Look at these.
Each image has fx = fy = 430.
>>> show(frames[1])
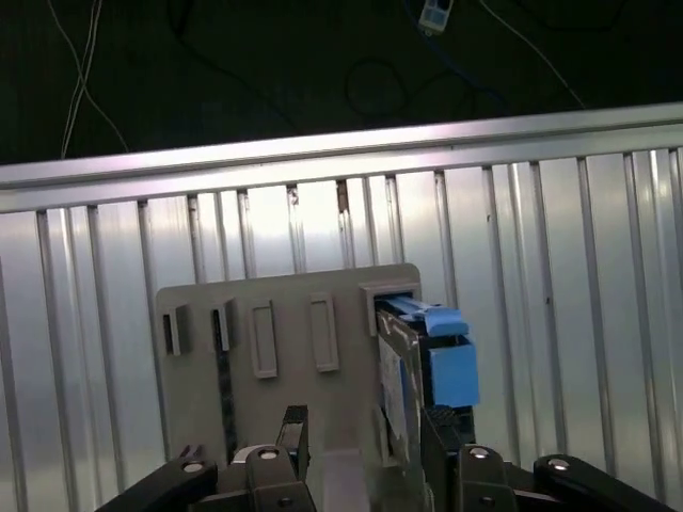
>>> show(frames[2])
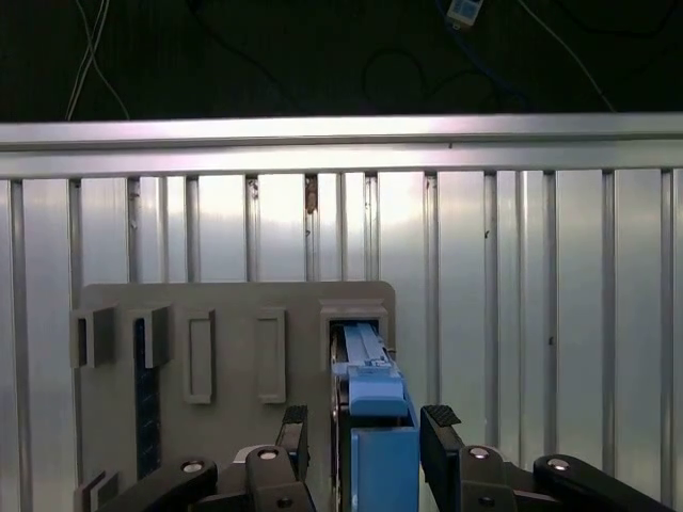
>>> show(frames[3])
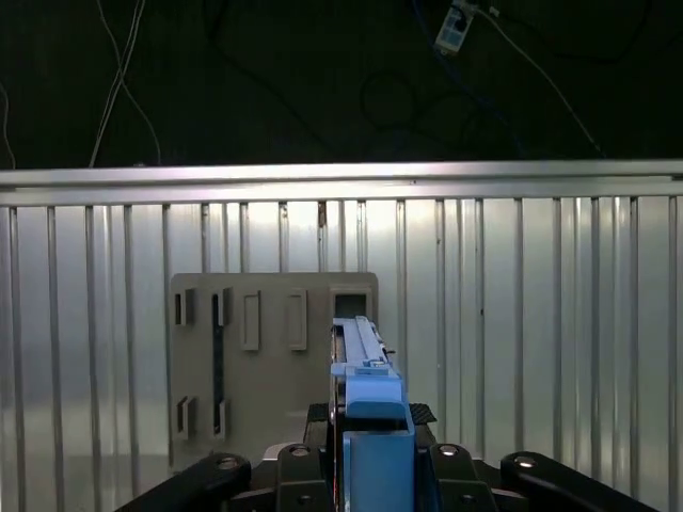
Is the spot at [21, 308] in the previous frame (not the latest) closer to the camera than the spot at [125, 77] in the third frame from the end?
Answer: yes
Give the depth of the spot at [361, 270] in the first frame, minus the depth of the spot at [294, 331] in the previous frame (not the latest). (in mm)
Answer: 60
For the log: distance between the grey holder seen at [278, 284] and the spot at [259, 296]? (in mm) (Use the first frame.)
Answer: 17
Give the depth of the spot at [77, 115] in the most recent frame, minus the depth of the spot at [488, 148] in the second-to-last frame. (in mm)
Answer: 965
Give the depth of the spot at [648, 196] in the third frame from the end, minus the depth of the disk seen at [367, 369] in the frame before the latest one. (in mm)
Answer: 194
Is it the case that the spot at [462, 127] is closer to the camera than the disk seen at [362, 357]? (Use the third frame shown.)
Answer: no
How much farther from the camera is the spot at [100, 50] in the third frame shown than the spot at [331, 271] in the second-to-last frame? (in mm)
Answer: 960
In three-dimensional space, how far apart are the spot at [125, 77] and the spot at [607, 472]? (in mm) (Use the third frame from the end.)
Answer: 1311
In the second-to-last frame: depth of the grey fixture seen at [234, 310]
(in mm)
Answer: 276
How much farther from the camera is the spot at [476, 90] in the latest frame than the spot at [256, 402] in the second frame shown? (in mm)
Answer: 948
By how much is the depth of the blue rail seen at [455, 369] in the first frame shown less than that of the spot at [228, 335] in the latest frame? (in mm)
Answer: 242
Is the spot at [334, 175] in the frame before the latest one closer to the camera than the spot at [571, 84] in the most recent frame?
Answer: yes
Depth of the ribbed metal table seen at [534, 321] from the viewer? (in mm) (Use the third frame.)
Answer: 432
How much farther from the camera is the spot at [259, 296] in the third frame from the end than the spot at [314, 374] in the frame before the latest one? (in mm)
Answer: 55
